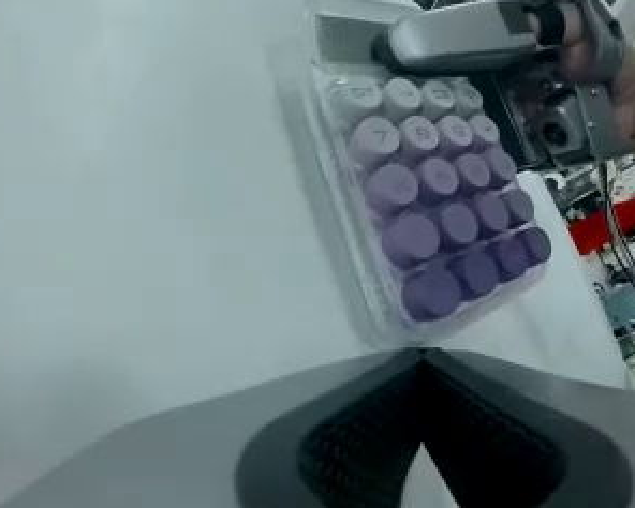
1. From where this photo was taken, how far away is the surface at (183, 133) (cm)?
Approx. 11.7 cm.
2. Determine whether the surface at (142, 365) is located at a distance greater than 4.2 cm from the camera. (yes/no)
Yes.
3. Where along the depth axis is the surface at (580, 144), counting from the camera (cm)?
Approx. 13.7 cm.
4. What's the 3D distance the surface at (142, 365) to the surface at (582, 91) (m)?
Approx. 0.229 m.
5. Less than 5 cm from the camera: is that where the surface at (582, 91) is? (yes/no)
No.
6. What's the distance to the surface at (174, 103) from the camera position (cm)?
Approx. 11.8 cm.
